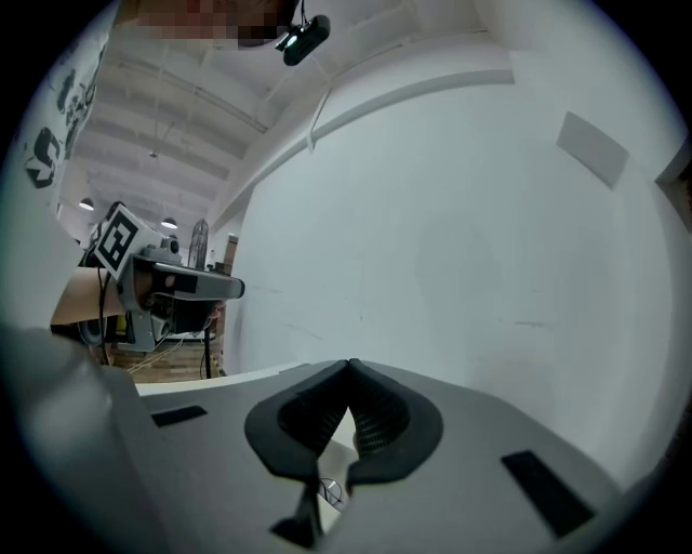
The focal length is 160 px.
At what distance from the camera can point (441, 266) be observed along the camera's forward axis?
42.6 cm

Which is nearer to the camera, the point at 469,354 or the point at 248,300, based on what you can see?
the point at 469,354

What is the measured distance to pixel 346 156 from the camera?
2.475ft

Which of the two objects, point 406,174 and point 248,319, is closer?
point 406,174

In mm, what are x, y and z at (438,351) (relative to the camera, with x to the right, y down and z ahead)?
(244, 202, 391)

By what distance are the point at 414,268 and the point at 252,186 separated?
2.112m

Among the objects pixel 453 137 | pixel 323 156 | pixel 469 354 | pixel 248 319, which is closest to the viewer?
pixel 469 354

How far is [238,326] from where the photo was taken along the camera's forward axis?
1.214 meters

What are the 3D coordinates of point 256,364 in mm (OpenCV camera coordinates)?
(-618, 589, 943)

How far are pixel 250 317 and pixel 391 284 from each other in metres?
1.062

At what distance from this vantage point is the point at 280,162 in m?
1.274

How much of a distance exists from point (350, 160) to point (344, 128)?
37.4cm

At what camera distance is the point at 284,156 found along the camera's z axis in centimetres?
119.6

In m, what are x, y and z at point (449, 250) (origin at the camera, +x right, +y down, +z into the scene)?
(0.285, -0.074, 0.419)

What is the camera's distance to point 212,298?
14.9 cm

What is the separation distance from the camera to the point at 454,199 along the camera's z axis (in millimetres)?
426

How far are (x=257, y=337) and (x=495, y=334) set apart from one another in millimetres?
1192

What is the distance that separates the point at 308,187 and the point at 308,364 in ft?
3.111

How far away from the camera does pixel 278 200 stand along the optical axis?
1123 mm

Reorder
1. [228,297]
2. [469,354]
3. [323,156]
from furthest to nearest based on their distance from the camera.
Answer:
[323,156], [469,354], [228,297]

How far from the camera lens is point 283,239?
94.2 centimetres

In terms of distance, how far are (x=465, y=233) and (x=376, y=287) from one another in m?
0.315
